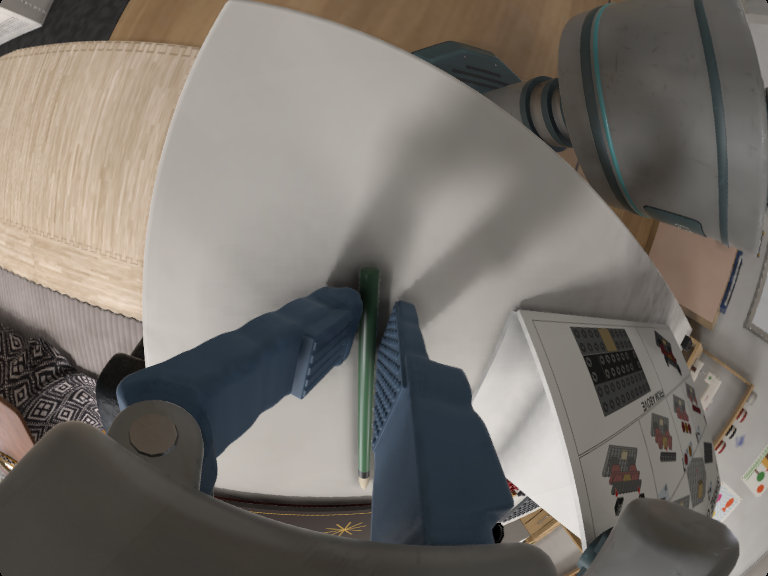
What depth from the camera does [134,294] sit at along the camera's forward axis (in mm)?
720

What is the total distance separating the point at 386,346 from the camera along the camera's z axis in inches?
4.80

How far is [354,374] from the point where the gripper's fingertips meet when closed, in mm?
33

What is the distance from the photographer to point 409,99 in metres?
0.104

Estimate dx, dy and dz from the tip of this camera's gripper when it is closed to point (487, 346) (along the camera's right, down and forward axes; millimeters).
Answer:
(66, 18, 30)

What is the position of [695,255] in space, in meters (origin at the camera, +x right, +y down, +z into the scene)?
(2.024, -0.211, 1.072)

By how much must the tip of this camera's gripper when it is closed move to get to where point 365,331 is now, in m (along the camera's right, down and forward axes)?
(-0.009, 0.001, -0.011)

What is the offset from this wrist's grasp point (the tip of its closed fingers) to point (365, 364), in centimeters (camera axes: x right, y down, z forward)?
(-1.0, 1.8, -0.4)

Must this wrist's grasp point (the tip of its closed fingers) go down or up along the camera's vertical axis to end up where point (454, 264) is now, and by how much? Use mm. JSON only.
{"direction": "up", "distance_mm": 31}

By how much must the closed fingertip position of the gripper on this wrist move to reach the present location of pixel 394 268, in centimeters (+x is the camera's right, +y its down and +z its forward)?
(0.4, -2.9, -1.0)

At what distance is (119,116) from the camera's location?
495mm

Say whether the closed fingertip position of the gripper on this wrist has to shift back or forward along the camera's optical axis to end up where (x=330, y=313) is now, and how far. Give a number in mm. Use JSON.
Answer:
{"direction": "back", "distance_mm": 37}

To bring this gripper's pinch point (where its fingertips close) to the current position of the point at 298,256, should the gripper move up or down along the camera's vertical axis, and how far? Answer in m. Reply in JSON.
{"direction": "up", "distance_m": 0.033}

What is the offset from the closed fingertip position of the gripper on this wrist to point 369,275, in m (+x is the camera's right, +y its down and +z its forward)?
(-0.007, -0.025, -0.022)

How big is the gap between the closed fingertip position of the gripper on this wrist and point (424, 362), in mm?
60

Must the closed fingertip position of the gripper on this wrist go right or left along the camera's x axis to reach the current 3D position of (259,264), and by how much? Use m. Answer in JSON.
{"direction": "left", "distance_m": 0.053}

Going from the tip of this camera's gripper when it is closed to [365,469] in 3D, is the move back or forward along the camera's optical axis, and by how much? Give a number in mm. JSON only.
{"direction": "forward", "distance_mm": 35}

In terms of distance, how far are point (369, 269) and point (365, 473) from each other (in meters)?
0.155
